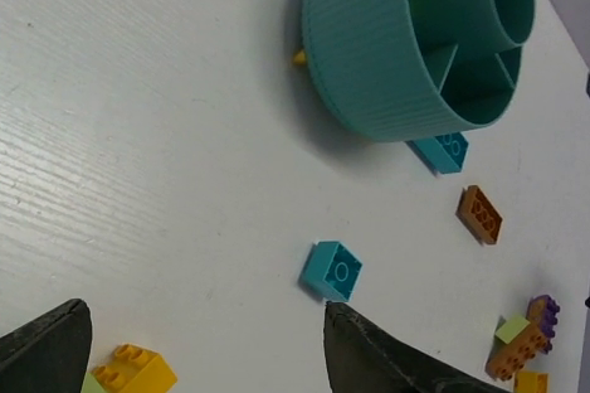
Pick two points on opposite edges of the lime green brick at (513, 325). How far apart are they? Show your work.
Actual size ≈ 3.4 cm
Endpoints: (500, 339), (523, 316)
Size in pixels = √((523 - 500)² + (339 - 316)²) = 33 px
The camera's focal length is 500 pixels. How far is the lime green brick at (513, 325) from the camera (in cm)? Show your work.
Depth = focal length × actual size / size in pixels = 500 × 3.4 / 33 = 51.5 cm
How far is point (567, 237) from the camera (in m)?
0.657
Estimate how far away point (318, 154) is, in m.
0.361
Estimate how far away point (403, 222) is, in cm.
42.6
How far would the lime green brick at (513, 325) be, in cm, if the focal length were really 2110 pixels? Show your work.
Depth = focal length × actual size / size in pixels = 2110 × 3.4 / 33 = 217.4 cm
